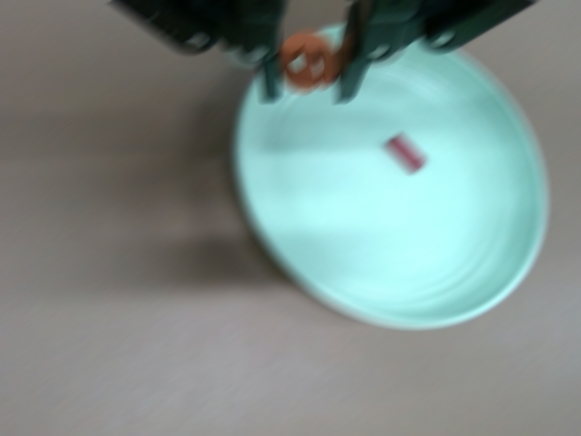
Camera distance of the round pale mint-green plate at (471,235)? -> About 22.8 cm from the camera.
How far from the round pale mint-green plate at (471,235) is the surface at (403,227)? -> They're about 4.7 cm apart.
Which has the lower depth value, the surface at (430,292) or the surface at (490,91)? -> The nearer one is the surface at (430,292).
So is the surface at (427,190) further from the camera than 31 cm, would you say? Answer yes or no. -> no
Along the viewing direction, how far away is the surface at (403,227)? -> I'd say 22.2 cm.
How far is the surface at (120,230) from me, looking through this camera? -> The surface at (120,230) sits about 19.5 cm away.
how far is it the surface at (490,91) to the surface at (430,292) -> 14.7 cm or so.
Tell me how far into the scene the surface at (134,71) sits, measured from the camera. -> Its depth is about 22.4 cm.
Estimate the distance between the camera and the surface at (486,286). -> The surface at (486,286) sits about 20.5 cm away.
